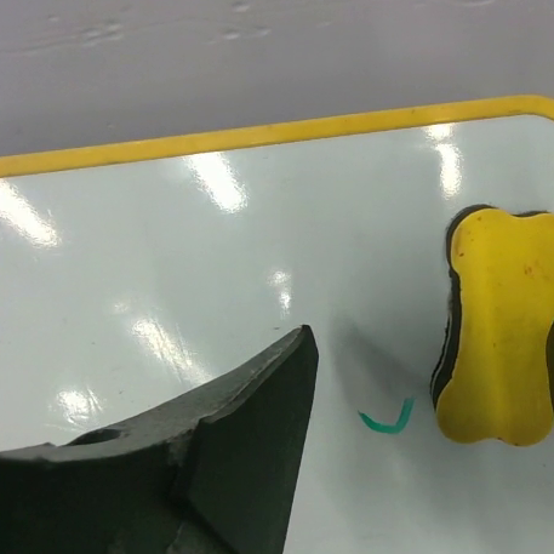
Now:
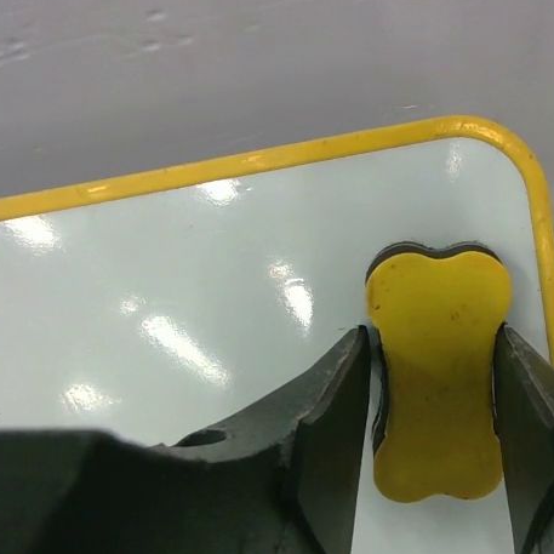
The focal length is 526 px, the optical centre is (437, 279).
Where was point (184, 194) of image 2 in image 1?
[283, 151]
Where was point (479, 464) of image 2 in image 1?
[533, 413]
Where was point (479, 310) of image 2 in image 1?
[549, 267]
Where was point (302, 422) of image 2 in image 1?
on the gripper
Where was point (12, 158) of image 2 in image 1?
[87, 132]
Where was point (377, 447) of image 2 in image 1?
[444, 388]
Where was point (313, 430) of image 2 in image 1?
on the gripper
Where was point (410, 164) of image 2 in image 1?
[482, 138]
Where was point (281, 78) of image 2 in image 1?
[342, 73]
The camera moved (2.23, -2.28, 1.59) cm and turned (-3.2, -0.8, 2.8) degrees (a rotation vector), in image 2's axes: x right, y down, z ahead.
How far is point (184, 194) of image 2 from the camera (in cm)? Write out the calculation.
In image 1: (283, 151)
Lens distortion: small
With the camera's turn undone = (283, 151) rotated by (3.2, 0.8, -2.8) degrees = (282, 128)
Disparity in x = 282 − 184 = 98 px
Pixels from centre = 282 − 437 = -155 px
Depth = (focal length × move right − pixels from centre × move ahead) / disparity = (526 × 2.23 − (-155) × 1.59) / 98 = (1172.98 − (-246.45)) / 98 = 1419.43 / 98 = 14.5 cm
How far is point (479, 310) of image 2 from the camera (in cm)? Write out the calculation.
In image 1: (549, 267)
Lens distortion: small
With the camera's turn undone = (549, 267) rotated by (3.2, 0.8, -2.8) degrees = (556, 232)
Disparity in y = 232 − 310 = -78 px
Pixels from centre = 232 − 279 = -47 px
Depth = (focal length × move down − pixels from centre × move ahead) / disparity = (526 × (-2.28) − (-47) × 1.59) / (-78) = (-1199.28 − (-74.73)) / (-78) = -1124.55 / (-78) = 14.4 cm
